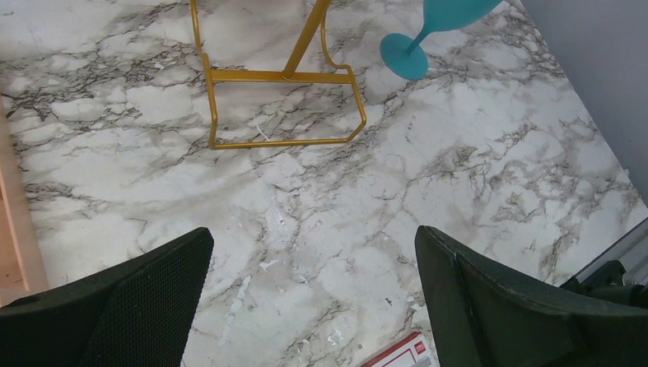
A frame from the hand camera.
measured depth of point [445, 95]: 49.0 centimeters
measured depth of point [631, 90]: 58.0 centimeters
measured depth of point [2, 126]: 28.0 centimeters
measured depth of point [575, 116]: 58.7 centimeters
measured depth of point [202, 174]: 33.5 centimeters
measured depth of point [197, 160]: 33.8 centimeters
